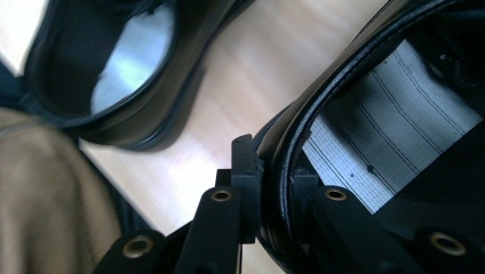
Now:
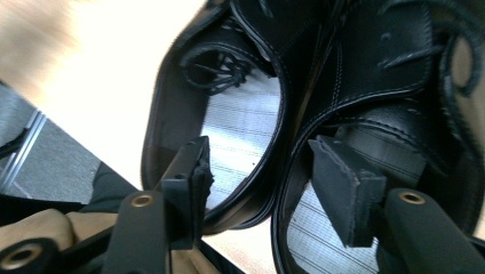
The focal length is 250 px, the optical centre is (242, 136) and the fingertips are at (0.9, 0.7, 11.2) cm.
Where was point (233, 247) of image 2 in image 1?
[127, 173]
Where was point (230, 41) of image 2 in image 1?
out of view
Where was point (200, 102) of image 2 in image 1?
[114, 24]
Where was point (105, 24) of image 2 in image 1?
out of view
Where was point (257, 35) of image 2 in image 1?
out of view
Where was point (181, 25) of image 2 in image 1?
out of view
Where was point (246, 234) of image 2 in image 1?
[143, 164]
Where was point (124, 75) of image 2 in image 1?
out of view
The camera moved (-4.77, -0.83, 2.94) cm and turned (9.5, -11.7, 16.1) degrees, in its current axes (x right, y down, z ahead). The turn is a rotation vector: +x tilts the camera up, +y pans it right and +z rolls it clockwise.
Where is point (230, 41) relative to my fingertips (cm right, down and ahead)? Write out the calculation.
In image 1: out of view, so can't triangulate
Estimated depth ≈ 15.2 cm
Right of the camera = (x - centre x) × depth / focal length = (230 - 242) × 15.2 / 250 = -0.7 cm
Down from the camera = (y - centre y) × depth / focal length = (41 - 136) × 15.2 / 250 = -5.8 cm
Offset = (right, down, depth) - fingertips = (-0.7, -5.8, 15.2) - (0.9, 0.7, 11.2) = (-1.6, -6.5, 4.0) cm
Between the fingers? no
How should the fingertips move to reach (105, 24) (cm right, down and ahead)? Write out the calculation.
In image 1: out of view, so can't triangulate
Estimated depth ≈ 27.7 cm
Right of the camera ≈ -15.3 cm
Down from the camera ≈ -12.6 cm
Offset = (right, down, depth) - fingertips = (-15.3, -12.6, 27.7) - (0.9, 0.7, 11.2) = (-16.2, -13.3, 16.5) cm
Between the fingers? no
